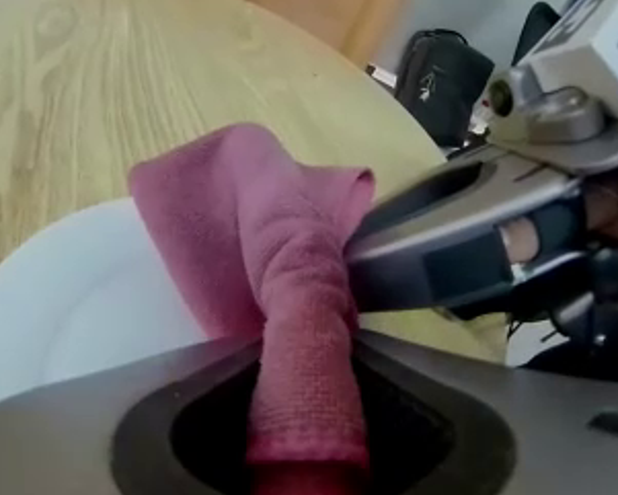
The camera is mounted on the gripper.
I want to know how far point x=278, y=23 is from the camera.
About 347 millimeters
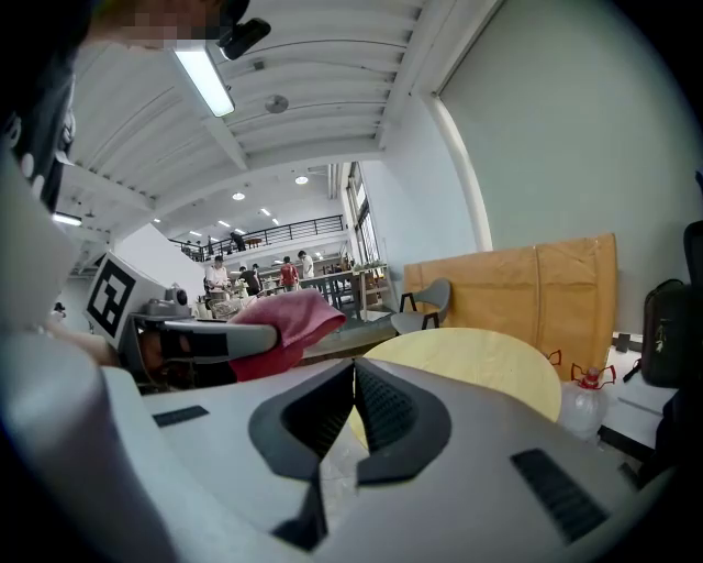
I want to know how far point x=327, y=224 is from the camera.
About 4403 millimeters
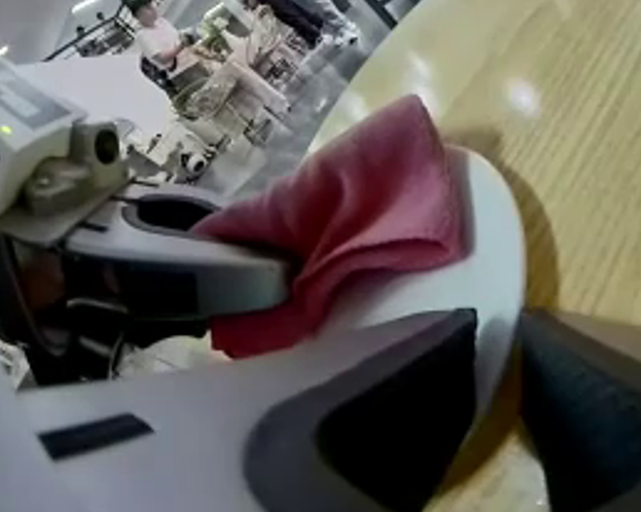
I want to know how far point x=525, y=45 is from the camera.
About 159 millimeters
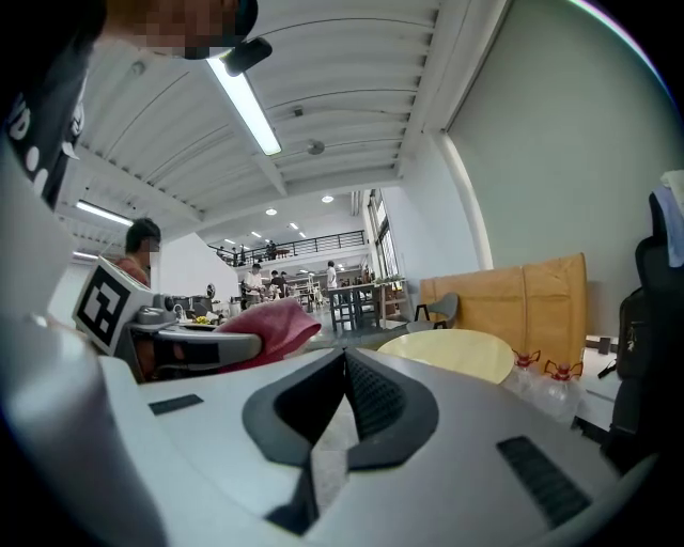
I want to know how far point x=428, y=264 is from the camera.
About 2143 millimeters
